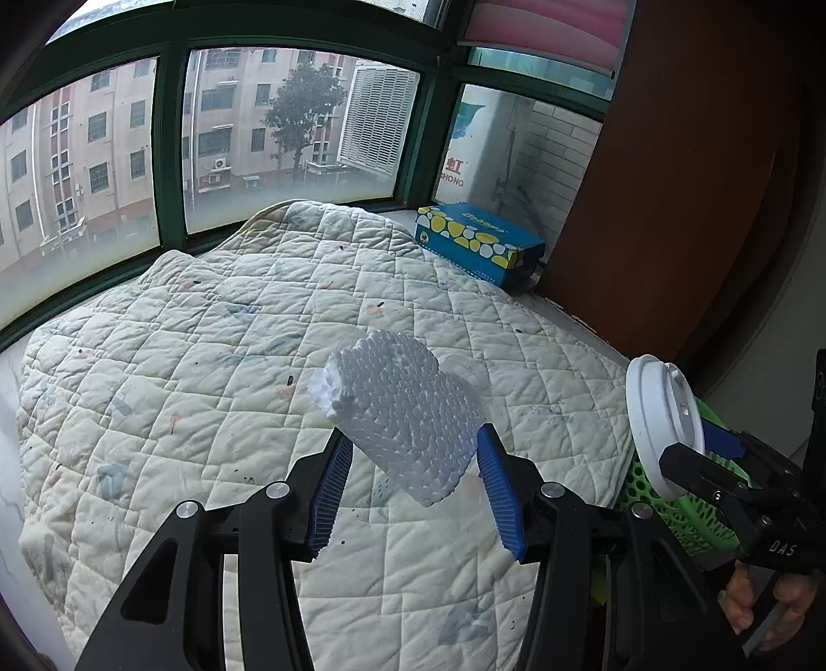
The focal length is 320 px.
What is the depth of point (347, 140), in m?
0.609
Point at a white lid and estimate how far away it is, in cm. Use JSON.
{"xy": [664, 413], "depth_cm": 12.1}
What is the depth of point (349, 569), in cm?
19.7
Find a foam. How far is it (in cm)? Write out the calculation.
Location: (385, 392)
Edge pixels: (342, 350), (466, 468)
Size in pixels = √((466 - 342)² + (468 - 350)²) = 171 px
Actual size ≈ 6.1 cm
Depth = focal length × actual size / size in pixels = 320 × 6.1 / 171 = 11.4 cm
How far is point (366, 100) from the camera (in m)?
0.558
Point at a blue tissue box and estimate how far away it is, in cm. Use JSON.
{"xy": [494, 250], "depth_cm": 51.3}
